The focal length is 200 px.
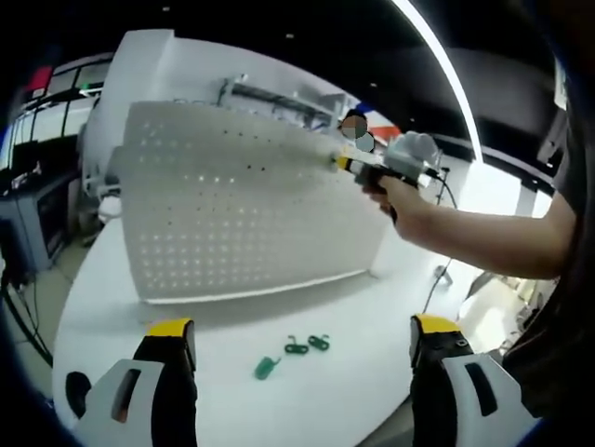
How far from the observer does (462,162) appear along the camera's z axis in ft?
12.543

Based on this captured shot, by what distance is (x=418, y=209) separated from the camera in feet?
0.742

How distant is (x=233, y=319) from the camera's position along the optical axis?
34.8 centimetres

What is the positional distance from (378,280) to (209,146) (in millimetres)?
622

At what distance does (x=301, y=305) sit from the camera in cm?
43.9

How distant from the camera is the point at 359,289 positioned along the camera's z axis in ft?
1.818

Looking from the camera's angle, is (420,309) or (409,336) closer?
(409,336)

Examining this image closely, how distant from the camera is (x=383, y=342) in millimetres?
361

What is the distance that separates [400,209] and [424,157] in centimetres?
8.6

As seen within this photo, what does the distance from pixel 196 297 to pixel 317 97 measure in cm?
338.4

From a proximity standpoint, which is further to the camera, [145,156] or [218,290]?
[218,290]

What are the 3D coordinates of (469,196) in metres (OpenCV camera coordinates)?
(4.418, -0.810, 3.729)

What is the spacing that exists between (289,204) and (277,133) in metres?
0.140

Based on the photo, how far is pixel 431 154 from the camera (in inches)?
8.84

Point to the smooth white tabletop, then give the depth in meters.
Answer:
[372, 307], 0.479 meters

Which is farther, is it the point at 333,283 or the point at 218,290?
the point at 333,283

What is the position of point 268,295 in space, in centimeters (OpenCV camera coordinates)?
(-7.6, 16.0, 44.5)

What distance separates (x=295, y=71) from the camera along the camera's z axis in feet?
7.775

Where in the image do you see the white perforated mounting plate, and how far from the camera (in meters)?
(242, 209), 0.340 meters
